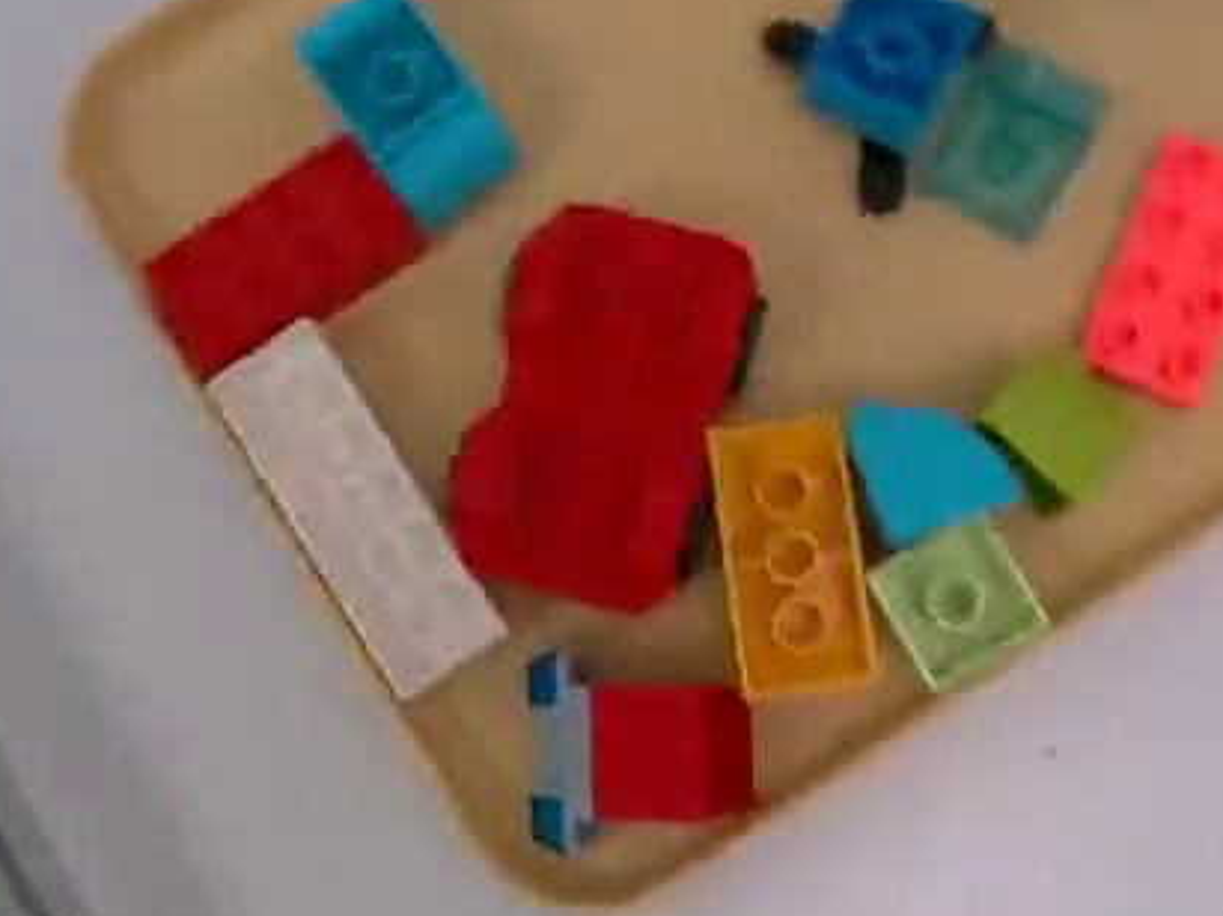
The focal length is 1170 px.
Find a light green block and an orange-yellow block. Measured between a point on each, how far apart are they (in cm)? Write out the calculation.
Light green block: pixel (959, 602), depth ≈ 27.5 cm
Orange-yellow block: pixel (795, 557), depth ≈ 27.9 cm
Difference across the image ≈ 4.0 cm
Depth difference = 27.9 - 27.5 = 0.4 cm
Total distance = sqrt(difference across the image^2 + depth difference^2) = sqrt(4.0^2 + 0.4^2) = 4.0 cm
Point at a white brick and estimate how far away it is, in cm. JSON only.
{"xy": [355, 510], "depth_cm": 29.3}
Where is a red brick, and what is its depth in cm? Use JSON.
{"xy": [1182, 269], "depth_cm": 28.9}
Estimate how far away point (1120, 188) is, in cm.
30.1
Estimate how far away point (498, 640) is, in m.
0.304
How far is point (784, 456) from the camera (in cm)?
28.0
